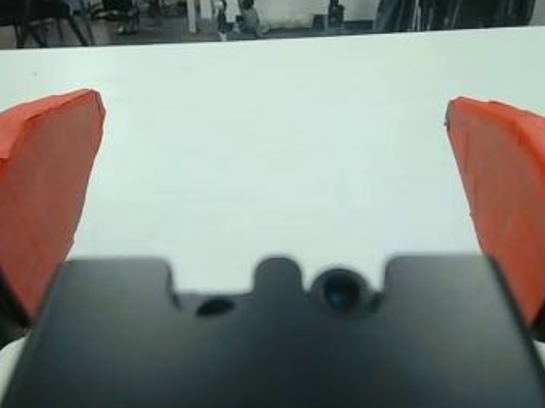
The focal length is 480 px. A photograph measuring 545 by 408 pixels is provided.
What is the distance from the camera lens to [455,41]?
655mm

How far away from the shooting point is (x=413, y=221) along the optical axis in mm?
274

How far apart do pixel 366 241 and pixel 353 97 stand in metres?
0.24

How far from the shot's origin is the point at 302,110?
1.417ft

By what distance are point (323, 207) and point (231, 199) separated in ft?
0.19

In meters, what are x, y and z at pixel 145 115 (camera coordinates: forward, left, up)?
(0.432, 0.114, 0.080)

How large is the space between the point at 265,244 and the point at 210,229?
0.04m

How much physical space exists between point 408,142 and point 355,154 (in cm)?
4.6

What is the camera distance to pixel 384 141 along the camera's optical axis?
0.37m

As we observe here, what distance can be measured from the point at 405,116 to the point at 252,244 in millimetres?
220

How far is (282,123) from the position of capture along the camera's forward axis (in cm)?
40.7

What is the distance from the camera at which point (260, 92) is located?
48.0 centimetres

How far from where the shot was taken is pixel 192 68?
1.860 feet

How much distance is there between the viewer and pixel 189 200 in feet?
0.99

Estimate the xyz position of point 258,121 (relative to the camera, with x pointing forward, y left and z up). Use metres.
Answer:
(0.413, 0.012, 0.071)

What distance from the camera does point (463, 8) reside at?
2434mm

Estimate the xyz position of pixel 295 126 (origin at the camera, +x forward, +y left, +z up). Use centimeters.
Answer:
(39.9, -1.9, 6.5)

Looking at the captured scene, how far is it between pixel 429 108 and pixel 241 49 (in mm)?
309
